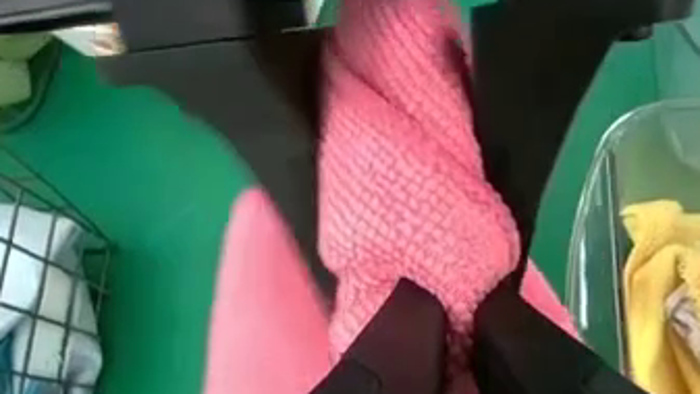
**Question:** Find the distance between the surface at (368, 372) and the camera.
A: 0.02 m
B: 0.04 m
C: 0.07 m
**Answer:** C

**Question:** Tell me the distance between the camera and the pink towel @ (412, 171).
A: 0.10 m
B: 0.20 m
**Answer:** A

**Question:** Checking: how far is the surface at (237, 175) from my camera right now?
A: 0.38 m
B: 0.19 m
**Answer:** A

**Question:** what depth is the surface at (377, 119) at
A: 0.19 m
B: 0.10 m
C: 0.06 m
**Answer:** B

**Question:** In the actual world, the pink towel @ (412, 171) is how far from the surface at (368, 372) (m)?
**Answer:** 0.04 m

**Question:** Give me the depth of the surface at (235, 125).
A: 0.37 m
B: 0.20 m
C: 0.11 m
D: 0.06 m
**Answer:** C

